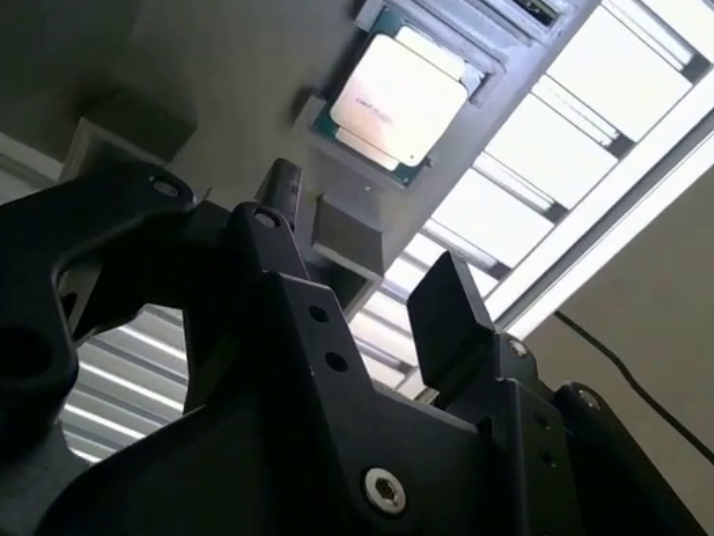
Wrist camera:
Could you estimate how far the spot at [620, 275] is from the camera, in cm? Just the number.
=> 35.3
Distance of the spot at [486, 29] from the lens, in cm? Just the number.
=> 19.9
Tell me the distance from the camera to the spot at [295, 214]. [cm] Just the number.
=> 12.6
